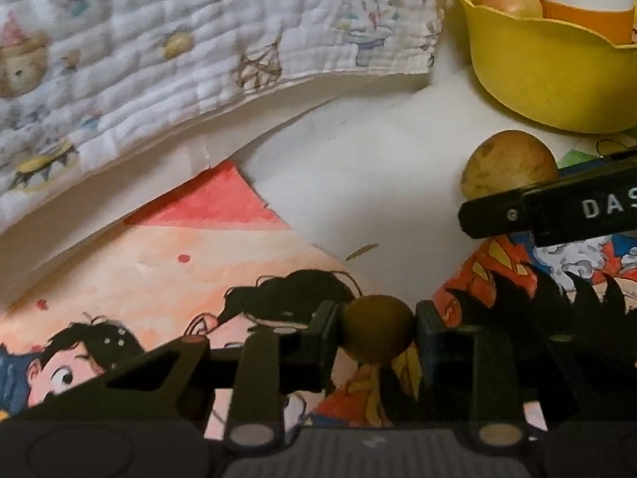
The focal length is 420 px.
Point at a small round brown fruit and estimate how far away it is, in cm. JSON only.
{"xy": [513, 160], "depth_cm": 19.6}
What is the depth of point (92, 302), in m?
0.194
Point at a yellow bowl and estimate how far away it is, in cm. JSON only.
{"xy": [560, 75], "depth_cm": 25.9}
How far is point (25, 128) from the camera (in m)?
0.129
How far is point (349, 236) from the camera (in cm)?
24.0
